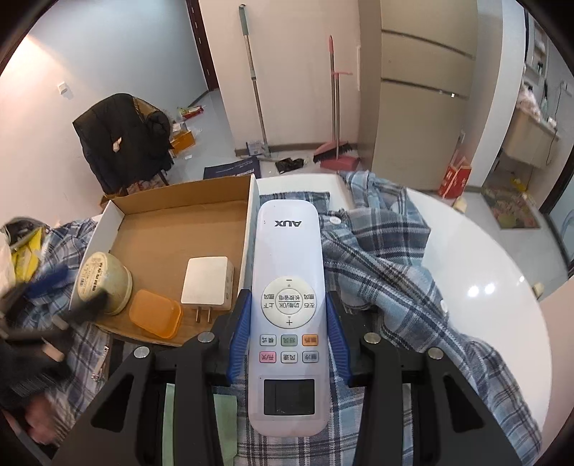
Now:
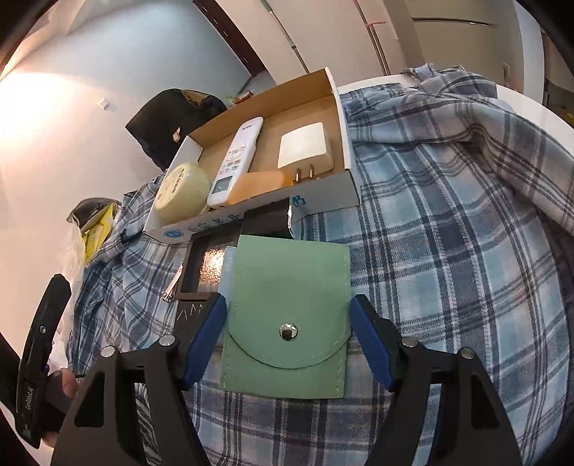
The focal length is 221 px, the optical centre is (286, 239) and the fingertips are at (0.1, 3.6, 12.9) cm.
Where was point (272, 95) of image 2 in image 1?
[196, 187]
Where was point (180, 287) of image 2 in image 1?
[107, 372]
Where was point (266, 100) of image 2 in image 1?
[189, 190]
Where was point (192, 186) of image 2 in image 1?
[108, 291]
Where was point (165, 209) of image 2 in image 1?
[86, 303]
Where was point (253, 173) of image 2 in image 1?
[157, 296]
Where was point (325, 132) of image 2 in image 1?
[228, 269]
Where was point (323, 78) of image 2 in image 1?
[246, 184]
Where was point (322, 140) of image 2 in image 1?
[222, 284]
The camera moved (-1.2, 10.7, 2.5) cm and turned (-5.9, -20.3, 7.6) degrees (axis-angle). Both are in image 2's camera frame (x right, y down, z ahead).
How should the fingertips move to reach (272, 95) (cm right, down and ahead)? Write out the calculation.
In image 1: (196, 187)
Lens distortion: too large to triangulate
Estimated depth ≈ 24.2 cm
Right of the camera ≈ -1.8 cm
Down from the camera ≈ -18.6 cm
From the fingertips = (right, down, depth) − fingertips = (-1.8, -18.6, 24.2) − (0.1, 3.6, 12.9) = (-1.9, -22.2, 11.3) cm
Between the fingers? no
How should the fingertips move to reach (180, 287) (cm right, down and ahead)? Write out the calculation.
In image 1: (107, 372)
Lens distortion: too large to triangulate
Estimated depth ≈ 17.8 cm
Right of the camera ≈ -9.4 cm
Down from the camera ≈ 4.3 cm
From the fingertips = (right, down, depth) − fingertips = (-9.4, 4.3, 17.8) − (0.1, 3.6, 12.9) = (-9.5, 0.7, 4.9) cm
Between the fingers? no
